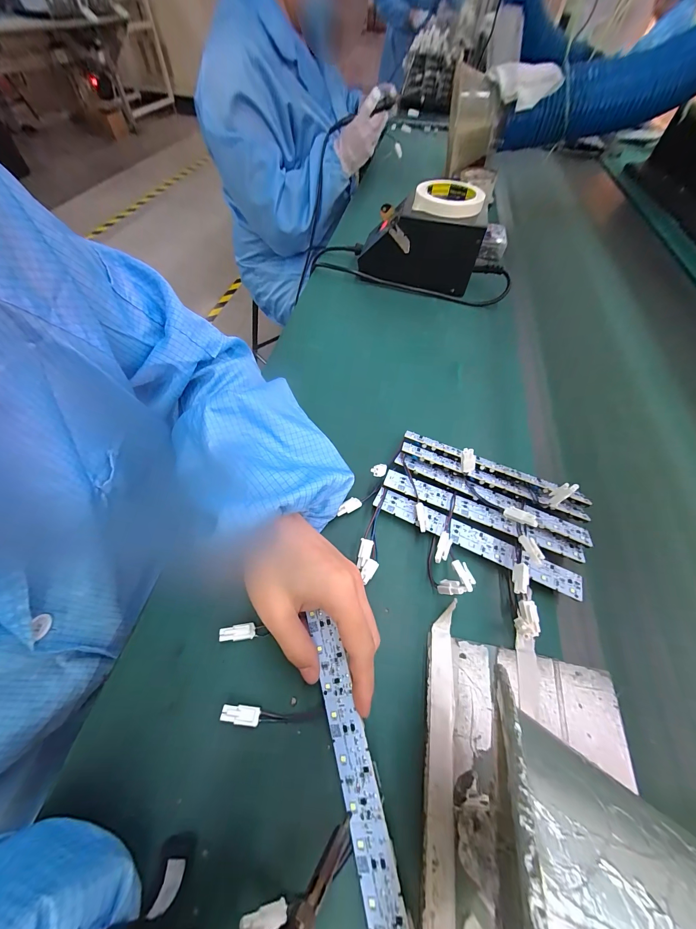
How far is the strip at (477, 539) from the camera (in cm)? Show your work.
Edge pixels: (375, 495), (582, 590)
Real size ≈ 21.1 cm
Apparent size = √((582 − 375)² + (590 − 495)²) = 228 px
Focal length ≈ 310 px
Distance from the camera = focal length × real size ÷ apparent size = 310 × 21.1 ÷ 228 = 28.7 cm
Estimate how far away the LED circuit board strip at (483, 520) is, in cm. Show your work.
Edge pixels: (385, 477), (584, 557)
Real size ≈ 20.7 cm
Apparent size = √((584 − 385)² + (557 − 477)²) = 214 px
Distance from the camera = focal length × real size ÷ apparent size = 310 × 20.7 ÷ 214 = 30.0 cm
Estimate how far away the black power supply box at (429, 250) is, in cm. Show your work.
Edge pixels: (370, 232), (477, 258)
Real size ≈ 18.1 cm
Apparent size = √((477 − 370)² + (258 − 232)²) = 110 px
Distance from the camera = focal length × real size ÷ apparent size = 310 × 18.1 ÷ 110 = 51.0 cm
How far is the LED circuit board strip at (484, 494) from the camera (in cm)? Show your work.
Edge pixels: (397, 456), (592, 543)
Real size ≈ 21.1 cm
Apparent size = √((592 − 397)² + (543 − 456)²) = 214 px
Distance from the camera = focal length × real size ÷ apparent size = 310 × 21.1 ÷ 214 = 30.6 cm
